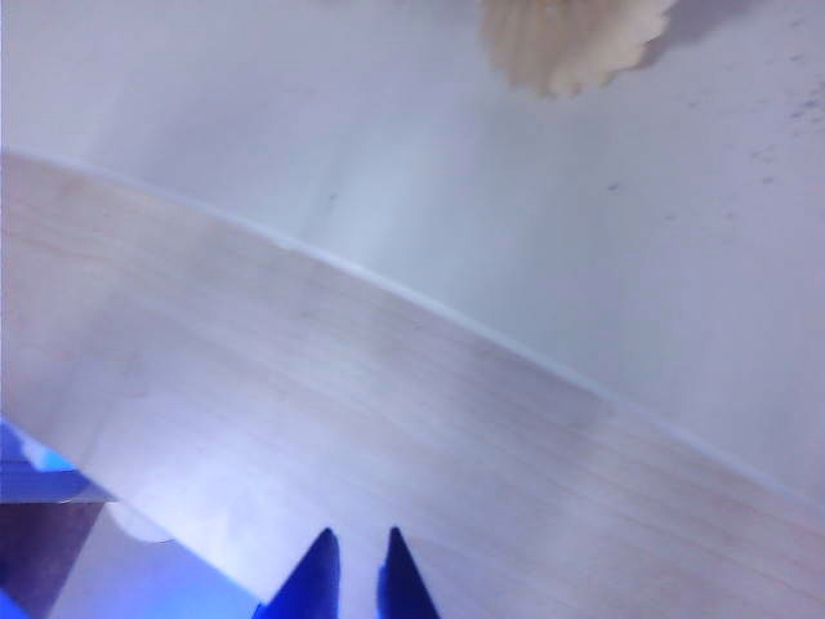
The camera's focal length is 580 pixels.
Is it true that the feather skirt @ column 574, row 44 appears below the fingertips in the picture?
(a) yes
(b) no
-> b
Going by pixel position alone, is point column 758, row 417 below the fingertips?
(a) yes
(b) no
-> b
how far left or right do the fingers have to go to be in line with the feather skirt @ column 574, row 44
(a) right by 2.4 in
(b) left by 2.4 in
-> a
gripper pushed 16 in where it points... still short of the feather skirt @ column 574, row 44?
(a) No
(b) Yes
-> a
